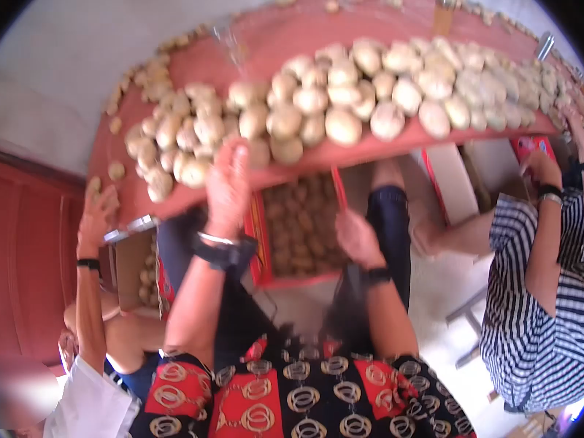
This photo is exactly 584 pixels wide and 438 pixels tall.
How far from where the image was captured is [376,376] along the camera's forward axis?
217mm

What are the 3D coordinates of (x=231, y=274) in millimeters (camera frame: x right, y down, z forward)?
(-93, 85, 330)

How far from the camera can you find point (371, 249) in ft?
1.359

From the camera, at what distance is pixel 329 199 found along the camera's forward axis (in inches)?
29.20

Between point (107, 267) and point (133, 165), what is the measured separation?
740 millimetres

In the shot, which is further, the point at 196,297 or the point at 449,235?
the point at 449,235

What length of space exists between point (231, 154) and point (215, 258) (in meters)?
0.142

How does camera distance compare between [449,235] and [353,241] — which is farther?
[449,235]

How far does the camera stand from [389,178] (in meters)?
0.566

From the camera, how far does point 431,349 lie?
2.063ft

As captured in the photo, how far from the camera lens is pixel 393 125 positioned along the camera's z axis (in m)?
0.337

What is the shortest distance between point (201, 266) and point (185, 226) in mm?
197

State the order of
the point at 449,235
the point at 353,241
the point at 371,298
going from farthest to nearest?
the point at 449,235 > the point at 353,241 > the point at 371,298

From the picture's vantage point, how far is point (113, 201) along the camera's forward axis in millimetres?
448

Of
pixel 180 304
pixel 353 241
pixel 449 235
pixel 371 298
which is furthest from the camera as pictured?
pixel 449 235

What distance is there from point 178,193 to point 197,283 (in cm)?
25.4

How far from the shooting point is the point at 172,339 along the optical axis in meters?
0.250

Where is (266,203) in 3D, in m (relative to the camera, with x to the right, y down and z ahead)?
(-0.090, -0.056, 0.784)

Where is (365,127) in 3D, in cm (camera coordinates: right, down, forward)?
(13.4, -16.7, 36.9)

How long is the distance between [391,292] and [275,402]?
0.280m

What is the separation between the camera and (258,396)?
19.0 cm

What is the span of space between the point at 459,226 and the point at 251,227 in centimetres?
61.1
